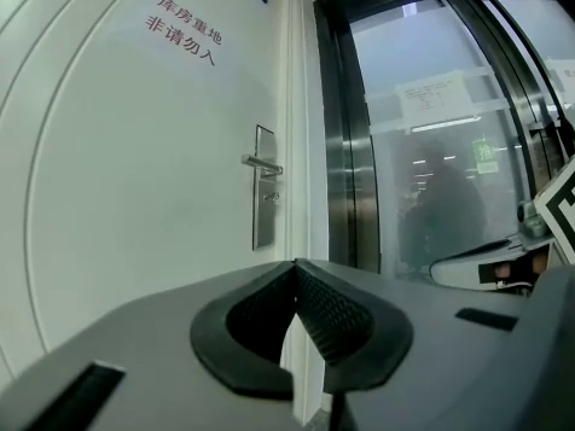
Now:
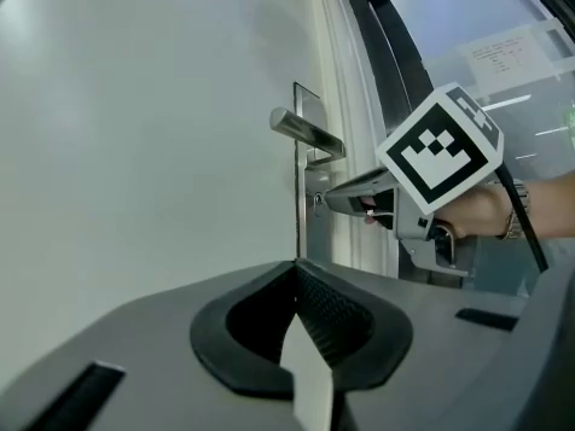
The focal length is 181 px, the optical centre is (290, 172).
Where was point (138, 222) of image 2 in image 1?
[181, 205]
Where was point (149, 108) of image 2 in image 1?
[182, 151]
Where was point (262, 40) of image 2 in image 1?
[238, 97]
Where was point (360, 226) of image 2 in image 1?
[293, 212]
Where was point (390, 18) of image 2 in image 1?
[348, 47]
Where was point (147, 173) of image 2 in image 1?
[185, 183]
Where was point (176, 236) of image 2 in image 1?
[197, 211]
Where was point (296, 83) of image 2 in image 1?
[258, 125]
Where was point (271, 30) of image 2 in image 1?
[243, 87]
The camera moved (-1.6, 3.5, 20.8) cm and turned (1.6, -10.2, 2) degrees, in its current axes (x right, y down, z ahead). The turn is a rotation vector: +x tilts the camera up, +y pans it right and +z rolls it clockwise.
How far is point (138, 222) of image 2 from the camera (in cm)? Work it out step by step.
In image 1: (181, 205)
Lens distortion: too large to triangulate
Depth by eye ≈ 11.9 cm
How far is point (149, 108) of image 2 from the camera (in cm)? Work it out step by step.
In image 1: (182, 151)
Lens distortion: too large to triangulate
Depth by eye ≈ 13.7 cm
